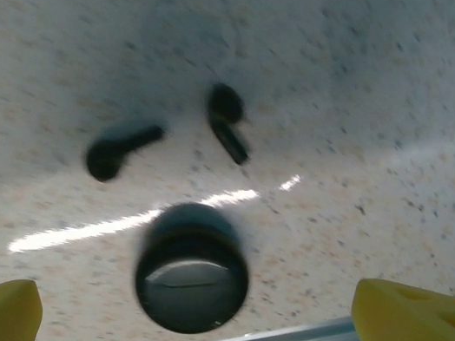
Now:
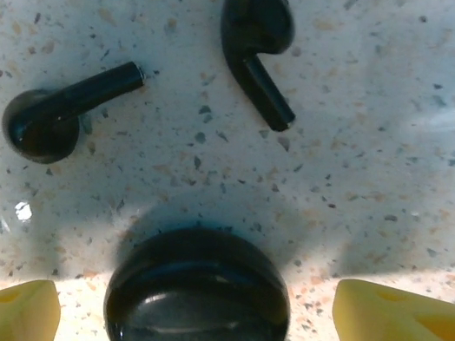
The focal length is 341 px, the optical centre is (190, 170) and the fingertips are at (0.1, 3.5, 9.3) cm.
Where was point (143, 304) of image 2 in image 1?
[159, 269]
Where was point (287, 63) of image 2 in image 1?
[244, 127]
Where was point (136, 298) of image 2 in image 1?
[155, 266]
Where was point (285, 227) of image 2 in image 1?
[246, 226]
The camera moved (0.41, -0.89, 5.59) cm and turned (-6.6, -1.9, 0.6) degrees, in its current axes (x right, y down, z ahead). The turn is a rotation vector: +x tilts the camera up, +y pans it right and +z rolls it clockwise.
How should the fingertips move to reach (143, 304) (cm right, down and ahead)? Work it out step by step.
Same point in image 1: (159, 269)
Lens distortion: small
Without the rotation = (159, 269) rotated by (6.6, 1.9, -0.6) degrees = (172, 228)
Parallax in y = 228 − 304 = -76 px
Pixels from centre = 228 − 170 = 58 px
Depth = (focal length × move down − pixels from centre × move ahead) / parallax = (341 × (-0.89) − 58 × 5.59) / (-76) = (-303.49 − 324.22) / (-76) = -627.71 / (-76) = 8.3 cm
Right of the camera = (x − centre x) × depth / focal length = (143 − 190) × 8.3 / 341 = -1.1 cm
Down from the camera = (y − centre y) × depth / focal length = (304 − 170) × 8.3 / 341 = 3.3 cm
Offset = (right, down, depth) − fingertips = (-1.1, 3.3, 8.3) − (0.1, 3.5, 9.3) = (-1.2, -0.2, -1.0) cm
Between the fingers? yes
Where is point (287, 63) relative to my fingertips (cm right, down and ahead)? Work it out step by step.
Same point in image 1: (244, 127)
Lens distortion: small
Without the rotation = (244, 127) rotated by (6.6, 1.9, -0.6) degrees = (256, 85)
Parallax in x = 256 − 287 = -31 px
Pixels from centre = 256 − 190 = 66 px
Depth = (focal length × move right − pixels from centre × move ahead) / parallax = (341 × 0.41 − 66 × 5.59) / (-31) = (139.81 − 368.94) / (-31) = -229.13 / (-31) = 7.4 cm
Right of the camera = (x − centre x) × depth / focal length = (287 − 190) × 7.4 / 341 = 2.1 cm
Down from the camera = (y − centre y) × depth / focal length = (63 − 170) × 7.4 / 341 = -2.3 cm
Offset = (right, down, depth) − fingertips = (2.1, -2.3, 7.4) − (0.1, 3.5, 9.3) = (2.0, -5.8, -1.9) cm
Between the fingers? no
